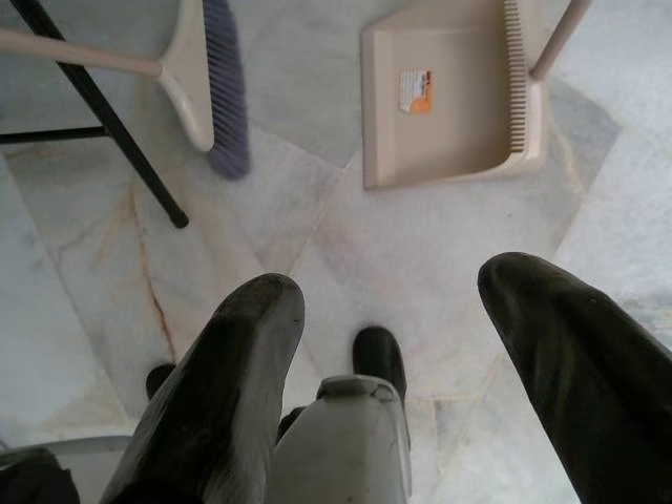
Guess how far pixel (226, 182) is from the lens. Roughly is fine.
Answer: Roughly 66 cm.
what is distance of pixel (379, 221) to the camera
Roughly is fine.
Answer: Pixel (379, 221) sits about 63 cm away.
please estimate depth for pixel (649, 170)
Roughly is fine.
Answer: It's roughly 59 cm from the lens.
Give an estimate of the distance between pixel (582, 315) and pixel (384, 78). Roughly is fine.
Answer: Roughly 61 cm.
